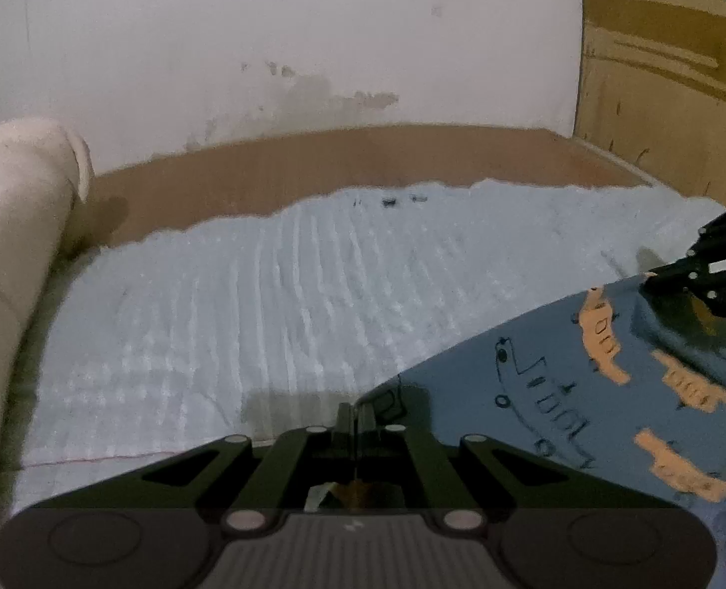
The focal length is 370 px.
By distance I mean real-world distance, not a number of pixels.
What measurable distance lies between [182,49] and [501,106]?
107.5 centimetres

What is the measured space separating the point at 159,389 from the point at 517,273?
29.8 centimetres

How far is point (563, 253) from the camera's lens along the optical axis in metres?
0.328

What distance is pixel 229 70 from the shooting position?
3.039 feet

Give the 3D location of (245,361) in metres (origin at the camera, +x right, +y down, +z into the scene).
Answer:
(-0.078, 0.044, 0.235)

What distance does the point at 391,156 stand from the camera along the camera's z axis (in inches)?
31.13

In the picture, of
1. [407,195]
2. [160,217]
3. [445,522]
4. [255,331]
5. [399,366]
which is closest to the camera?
[445,522]

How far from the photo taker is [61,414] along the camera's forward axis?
192 mm

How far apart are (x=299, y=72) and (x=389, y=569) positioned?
1201 mm

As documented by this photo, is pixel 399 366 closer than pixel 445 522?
No

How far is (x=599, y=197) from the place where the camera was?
428 millimetres

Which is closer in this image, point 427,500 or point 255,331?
point 427,500

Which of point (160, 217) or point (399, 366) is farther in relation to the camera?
point (160, 217)

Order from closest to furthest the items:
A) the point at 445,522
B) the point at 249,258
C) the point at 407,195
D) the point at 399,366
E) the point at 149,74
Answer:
the point at 445,522, the point at 399,366, the point at 249,258, the point at 407,195, the point at 149,74

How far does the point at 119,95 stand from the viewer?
87.0cm

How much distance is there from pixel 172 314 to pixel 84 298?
0.443 ft

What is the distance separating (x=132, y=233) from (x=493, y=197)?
0.577m

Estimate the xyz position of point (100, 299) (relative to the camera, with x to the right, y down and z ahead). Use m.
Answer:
(-0.262, 0.000, 0.300)

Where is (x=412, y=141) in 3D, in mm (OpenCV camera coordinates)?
(131, -404, 907)

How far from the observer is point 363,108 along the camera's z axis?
3.546ft

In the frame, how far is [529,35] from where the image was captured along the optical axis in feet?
3.168

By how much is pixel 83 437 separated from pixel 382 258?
0.920 feet

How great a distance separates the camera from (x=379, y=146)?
86.6 cm
